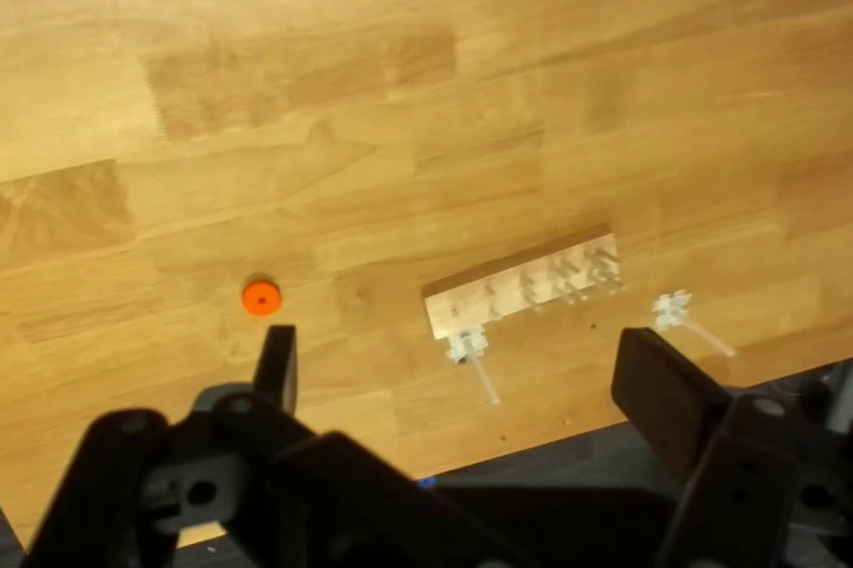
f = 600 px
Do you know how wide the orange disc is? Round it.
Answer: About 4 centimeters.
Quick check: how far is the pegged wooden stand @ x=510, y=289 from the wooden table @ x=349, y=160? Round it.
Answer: Close to 22 centimeters.
